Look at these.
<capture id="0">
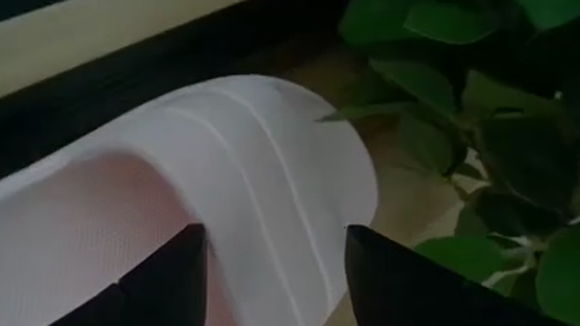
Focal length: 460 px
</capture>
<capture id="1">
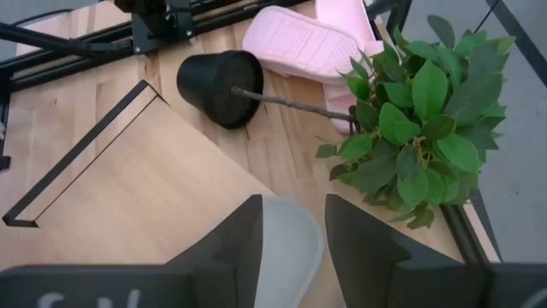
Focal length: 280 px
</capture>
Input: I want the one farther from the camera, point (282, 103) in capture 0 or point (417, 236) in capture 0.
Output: point (417, 236) in capture 0
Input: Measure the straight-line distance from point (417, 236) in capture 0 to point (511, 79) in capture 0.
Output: 16.8 cm
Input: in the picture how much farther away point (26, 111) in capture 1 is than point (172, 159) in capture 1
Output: 26.4 cm
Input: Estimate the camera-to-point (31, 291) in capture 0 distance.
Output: 13.6 cm
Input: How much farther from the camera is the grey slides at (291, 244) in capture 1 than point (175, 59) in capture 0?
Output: 6.8 cm
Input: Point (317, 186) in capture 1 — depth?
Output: 42.1 cm
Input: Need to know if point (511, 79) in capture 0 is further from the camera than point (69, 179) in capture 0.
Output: no
